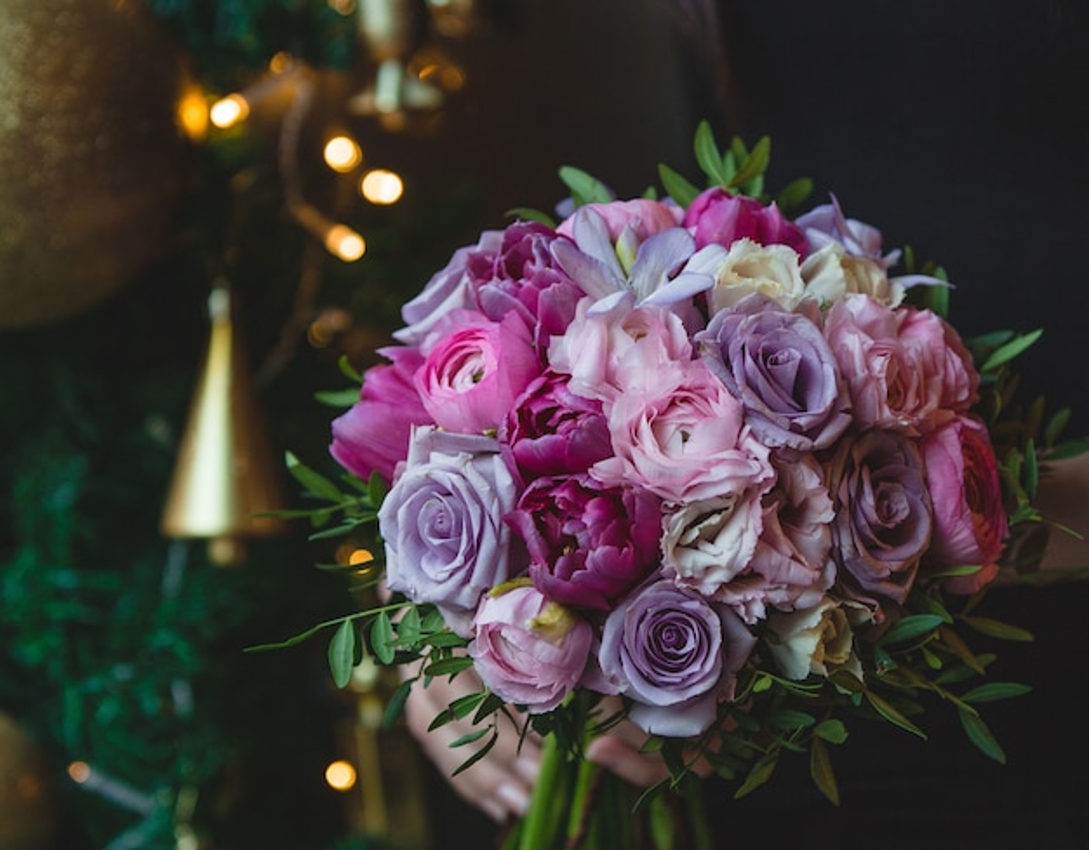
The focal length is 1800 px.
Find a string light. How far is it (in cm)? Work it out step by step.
Position in the image: (329, 232)
Edge pixels: (291, 204), (362, 254)
Span in pixels = √((362 − 291)² + (254 − 204)²) = 87 px
True span ≈ 3.8 cm
Distance from the camera = focal length × true span / span in pixels = 1800 × 3.8 / 87 = 78.6 cm
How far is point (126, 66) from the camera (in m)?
0.711
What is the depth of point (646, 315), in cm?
47.2
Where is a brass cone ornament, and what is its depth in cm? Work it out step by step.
Position in the image: (225, 451)
Edge pixels: (225, 284), (225, 565)
Span in pixels = 565 − 284 = 281 px
True span ≈ 11.6 cm
Distance from the camera = focal length × true span / span in pixels = 1800 × 11.6 / 281 = 74.3 cm
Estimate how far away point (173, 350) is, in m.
0.849
